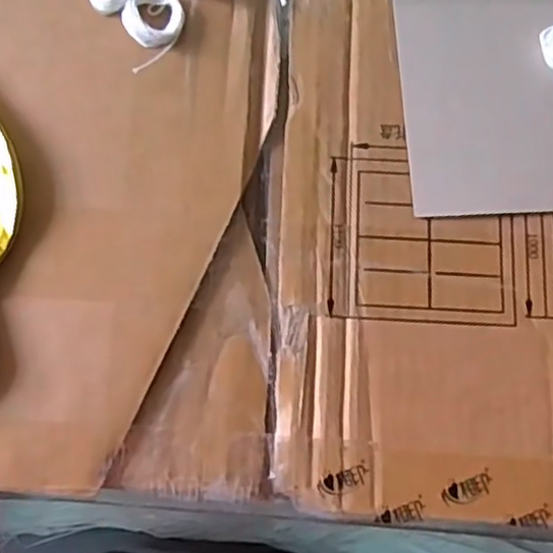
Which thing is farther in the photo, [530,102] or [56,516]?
[56,516]

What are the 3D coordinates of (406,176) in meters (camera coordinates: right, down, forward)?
(0.060, -0.046, 0.317)

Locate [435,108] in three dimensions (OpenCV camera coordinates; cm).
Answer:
(7.5, -7.9, 32.2)

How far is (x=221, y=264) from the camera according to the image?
0.31 metres

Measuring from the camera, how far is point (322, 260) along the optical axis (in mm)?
311

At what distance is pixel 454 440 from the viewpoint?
302 mm

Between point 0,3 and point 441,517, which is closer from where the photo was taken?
point 441,517

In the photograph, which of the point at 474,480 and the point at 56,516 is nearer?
the point at 474,480

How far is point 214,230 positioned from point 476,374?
0.427 ft

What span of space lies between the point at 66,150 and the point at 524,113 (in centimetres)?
21.4

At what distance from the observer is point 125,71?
0.33 metres

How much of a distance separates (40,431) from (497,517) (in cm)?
19.3

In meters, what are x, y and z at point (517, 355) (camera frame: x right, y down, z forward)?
(0.105, 0.034, 0.307)

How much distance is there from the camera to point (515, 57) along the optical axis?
32.7 cm

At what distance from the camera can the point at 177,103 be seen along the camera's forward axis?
323 mm

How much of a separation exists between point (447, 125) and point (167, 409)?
0.18 m

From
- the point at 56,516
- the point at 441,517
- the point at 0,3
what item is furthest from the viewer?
the point at 56,516

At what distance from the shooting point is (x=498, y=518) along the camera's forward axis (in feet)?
0.97

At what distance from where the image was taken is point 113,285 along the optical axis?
0.30 m

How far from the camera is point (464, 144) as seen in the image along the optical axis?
320 mm

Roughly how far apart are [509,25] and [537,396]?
0.571 ft

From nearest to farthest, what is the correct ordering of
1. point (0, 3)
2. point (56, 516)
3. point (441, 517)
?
point (441, 517) < point (0, 3) < point (56, 516)

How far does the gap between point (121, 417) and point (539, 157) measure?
22.0cm
